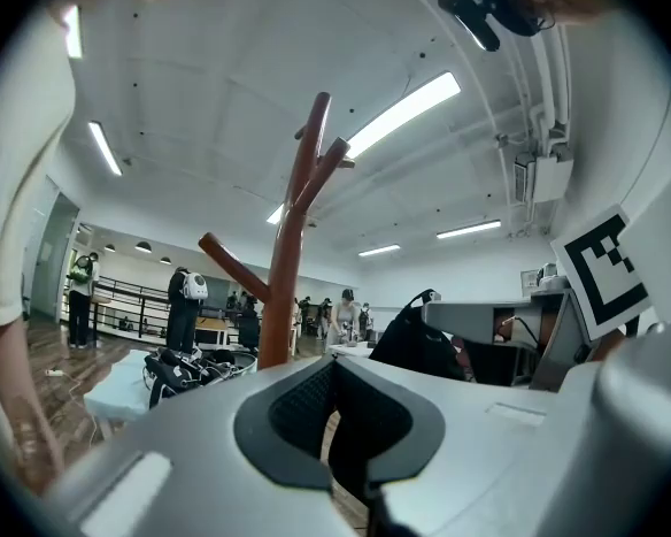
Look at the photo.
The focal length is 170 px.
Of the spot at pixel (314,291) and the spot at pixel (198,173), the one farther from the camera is the spot at pixel (314,291).
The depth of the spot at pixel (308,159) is 0.2 meters.
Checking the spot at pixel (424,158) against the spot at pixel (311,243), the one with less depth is the spot at pixel (424,158).
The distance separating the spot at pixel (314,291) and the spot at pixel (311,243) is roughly 1.7 meters.
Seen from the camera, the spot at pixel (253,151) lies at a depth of 2.4 meters.
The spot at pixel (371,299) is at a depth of 5.6 meters.
